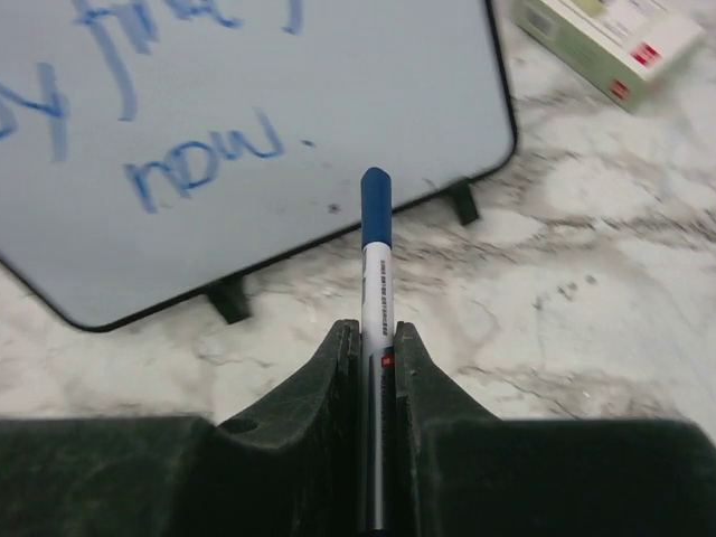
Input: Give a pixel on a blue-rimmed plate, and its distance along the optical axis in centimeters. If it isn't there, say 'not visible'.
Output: not visible
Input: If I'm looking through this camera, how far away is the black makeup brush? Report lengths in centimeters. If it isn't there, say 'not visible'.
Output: not visible
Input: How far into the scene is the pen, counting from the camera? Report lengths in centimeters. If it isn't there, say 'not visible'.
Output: 17.3 centimeters
